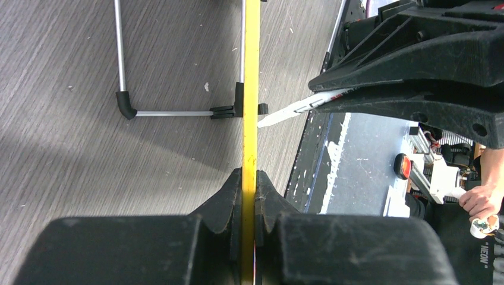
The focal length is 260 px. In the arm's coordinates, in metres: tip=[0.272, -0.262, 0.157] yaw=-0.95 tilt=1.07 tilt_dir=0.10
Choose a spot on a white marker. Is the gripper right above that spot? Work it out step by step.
White marker: pixel (305, 105)
Going straight down, the gripper lands at: (152, 161)
Offset right in the image ≈ 0.066 m
Offset up in the image ≈ 0.048 m
Image right, in the arm's axes = (cos(yaw), sin(yaw)) = (cos(-0.95), sin(-0.95)) = (0.582, -0.813)
Image up, in the arm's axes = (-sin(yaw), cos(yaw)) = (0.813, 0.582)
Move = offset right × image right + offset up × image up = 0.066 × (0.582, -0.813) + 0.048 × (0.813, 0.582) = (0.077, -0.026) m
New position = tip + move = (0.272, -0.262) + (0.077, -0.026) = (0.349, -0.288) m
Distance to move = √(0.077² + (-0.026)²) = 0.081 m
Lined up (within 0.02 m)? 0.081 ≥ 0.02, so no
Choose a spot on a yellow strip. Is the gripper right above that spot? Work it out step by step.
Yellow strip: pixel (252, 40)
Going straight down, the gripper lands at: (152, 161)
Offset right in the image ≈ -0.029 m, ignoring height (the point only appears right of the landing spot because of the viewpoint)
Offset up in the image ≈ 0.060 m
Image right, in the arm's axes = (cos(yaw), sin(yaw)) = (cos(-0.95), sin(-0.95)) = (0.582, -0.813)
Image up, in the arm's axes = (-sin(yaw), cos(yaw)) = (0.813, 0.582)
Move = offset right × image right + offset up × image up = -0.029 × (0.582, -0.813) + 0.060 × (0.813, 0.582) = (0.032, 0.058) m
New position = tip + move = (0.272, -0.262) + (0.032, 0.058) = (0.304, -0.204) m
Distance to move = √(0.032² + 0.058²) = 0.066 m
Lined up (within 0.02 m)? 0.066 ≥ 0.02, so no
